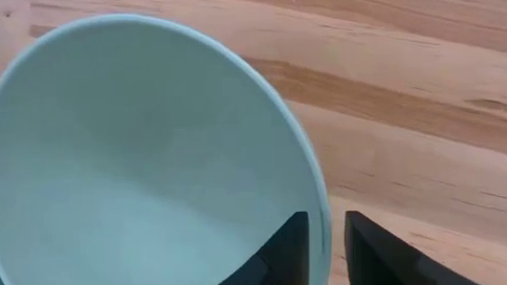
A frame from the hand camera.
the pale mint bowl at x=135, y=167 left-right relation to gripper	left
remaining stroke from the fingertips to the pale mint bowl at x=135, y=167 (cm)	7.4
